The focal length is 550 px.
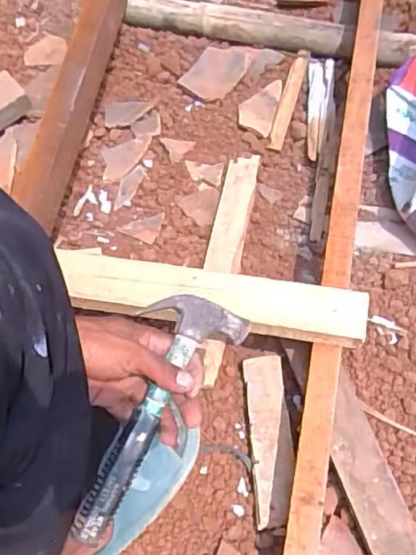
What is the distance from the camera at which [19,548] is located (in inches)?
17.64

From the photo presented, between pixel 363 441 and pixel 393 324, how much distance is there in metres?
0.17

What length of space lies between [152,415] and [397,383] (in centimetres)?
35.8

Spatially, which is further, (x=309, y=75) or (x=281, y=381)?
(x=309, y=75)

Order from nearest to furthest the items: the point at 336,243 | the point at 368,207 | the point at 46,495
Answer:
the point at 46,495 < the point at 336,243 < the point at 368,207

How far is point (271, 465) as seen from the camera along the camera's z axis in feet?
2.00

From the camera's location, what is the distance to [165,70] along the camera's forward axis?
0.95 m

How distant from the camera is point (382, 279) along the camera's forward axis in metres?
0.75

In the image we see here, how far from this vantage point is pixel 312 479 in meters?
0.54

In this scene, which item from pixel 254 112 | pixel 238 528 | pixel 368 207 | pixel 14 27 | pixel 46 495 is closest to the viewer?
pixel 46 495

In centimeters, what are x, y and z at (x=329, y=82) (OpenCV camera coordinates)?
(19.1, -29.8, 88.0)

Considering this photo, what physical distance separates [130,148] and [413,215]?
0.44 m

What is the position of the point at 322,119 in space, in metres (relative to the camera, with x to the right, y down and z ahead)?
(0.175, -0.235, 0.852)

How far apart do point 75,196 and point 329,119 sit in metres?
0.40

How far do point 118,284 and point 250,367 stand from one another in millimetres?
191

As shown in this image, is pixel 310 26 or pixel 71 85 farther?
pixel 310 26

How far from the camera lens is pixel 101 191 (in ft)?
2.78

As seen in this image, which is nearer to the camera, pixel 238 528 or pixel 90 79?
pixel 238 528

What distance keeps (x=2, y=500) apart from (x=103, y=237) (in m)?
0.53

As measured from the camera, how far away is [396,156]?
2.568ft

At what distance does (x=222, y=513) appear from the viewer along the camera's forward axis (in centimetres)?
61.1

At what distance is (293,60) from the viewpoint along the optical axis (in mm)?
920

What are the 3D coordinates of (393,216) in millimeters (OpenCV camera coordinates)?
(267, -85, 789)
